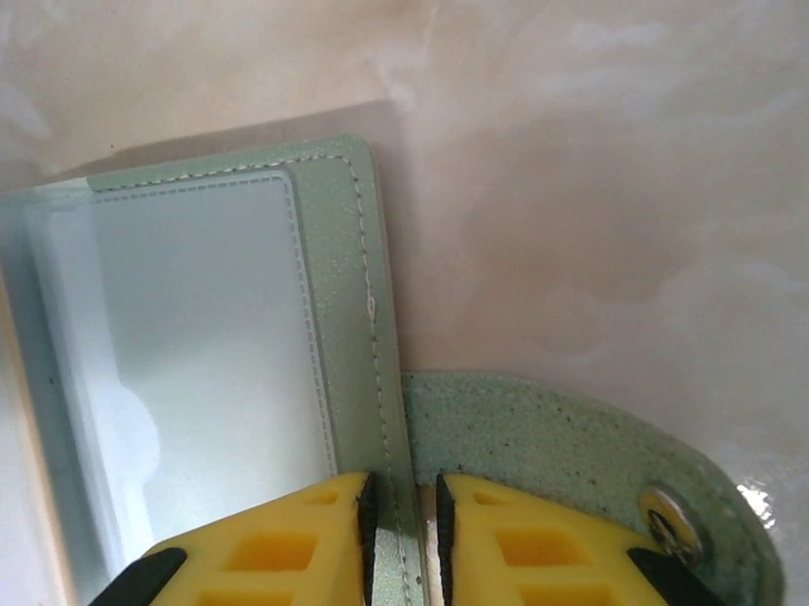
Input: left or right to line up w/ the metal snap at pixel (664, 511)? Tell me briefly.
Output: Relative to my fingers, the metal snap at pixel (664, 511) is on my right.
